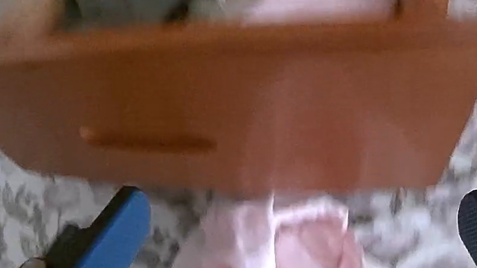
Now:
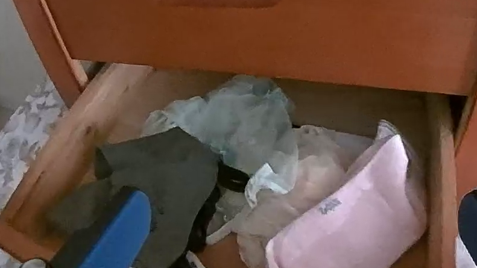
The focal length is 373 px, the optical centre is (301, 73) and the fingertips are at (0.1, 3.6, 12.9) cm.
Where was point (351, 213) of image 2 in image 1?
out of view
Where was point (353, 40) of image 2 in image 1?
out of view
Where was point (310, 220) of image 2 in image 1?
out of view
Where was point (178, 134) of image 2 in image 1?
out of view
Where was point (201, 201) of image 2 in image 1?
[171, 5]
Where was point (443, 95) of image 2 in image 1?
out of view
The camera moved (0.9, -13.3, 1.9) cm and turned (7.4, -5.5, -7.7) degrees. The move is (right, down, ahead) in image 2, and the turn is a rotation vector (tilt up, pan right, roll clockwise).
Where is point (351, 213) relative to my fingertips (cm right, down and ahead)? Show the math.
In image 1: out of view, so can't triangulate
Depth by eye ≈ 26.6 cm
Right of the camera ≈ 3.7 cm
Down from the camera ≈ 10.6 cm
Offset = (right, down, depth) − fingertips = (3.7, 10.6, 26.6) − (0.1, 3.6, 12.9) = (3.6, 7.0, 13.7) cm
Between the fingers? no
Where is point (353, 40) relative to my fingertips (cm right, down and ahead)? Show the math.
In image 1: out of view, so can't triangulate
Depth by eye ≈ 26.0 cm
Right of the camera = (x − centre x) × depth ÷ focal length = (353 − 301) × 26.0 ÷ 373 = 3.6 cm
Down from the camera = (y − centre y) × depth ÷ focal length = (40 − 73) × 26.0 ÷ 373 = -2.3 cm
Offset = (right, down, depth) − fingertips = (3.6, -2.3, 26.0) − (0.1, 3.6, 12.9) = (3.5, -5.9, 13.1) cm
Between the fingers? no
